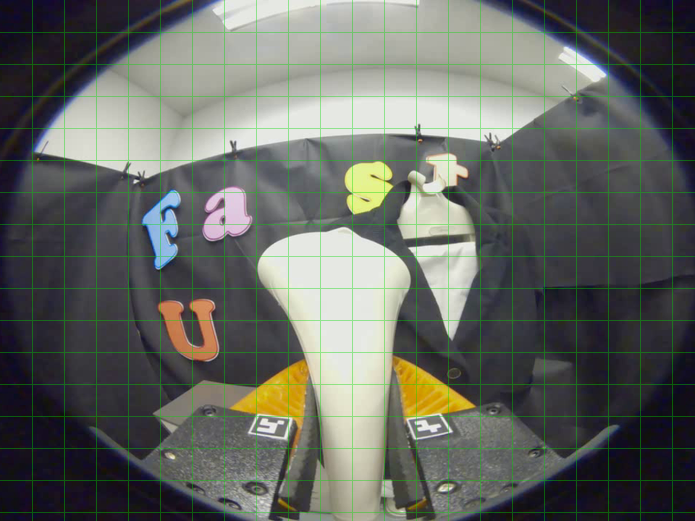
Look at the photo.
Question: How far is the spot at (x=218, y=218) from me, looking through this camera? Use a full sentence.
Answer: The range from the camera to the spot at (x=218, y=218) is 30.7 inches.

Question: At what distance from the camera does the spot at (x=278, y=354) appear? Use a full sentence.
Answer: Measured from the camera, the spot at (x=278, y=354) is 28.4 inches away.

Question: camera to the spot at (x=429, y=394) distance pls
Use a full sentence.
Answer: Along the camera's viewing axis, the spot at (x=429, y=394) is 3.3 inches out.

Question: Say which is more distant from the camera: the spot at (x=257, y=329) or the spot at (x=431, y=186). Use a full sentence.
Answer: Checking the spot at (x=257, y=329) against the spot at (x=431, y=186), the farther from the camera turns out to be the spot at (x=257, y=329).

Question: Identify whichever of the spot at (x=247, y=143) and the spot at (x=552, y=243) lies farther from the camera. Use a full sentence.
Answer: Given the spot at (x=247, y=143) and the spot at (x=552, y=243), the farther one from the lens is the spot at (x=247, y=143).

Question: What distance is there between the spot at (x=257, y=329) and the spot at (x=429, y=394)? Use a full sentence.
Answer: A straight line from the spot at (x=257, y=329) to the spot at (x=429, y=394) would be 30.1 inches long.

